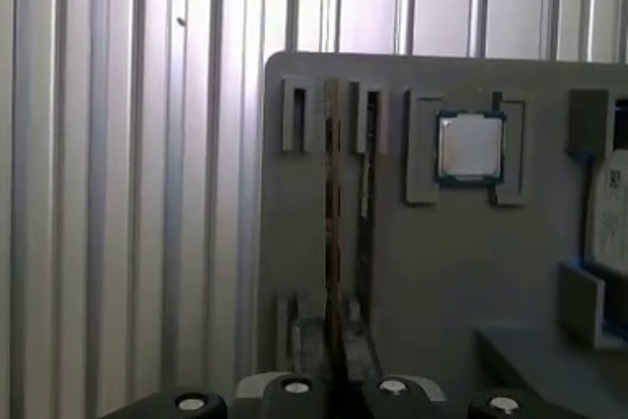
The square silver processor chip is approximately 3 cm in width.
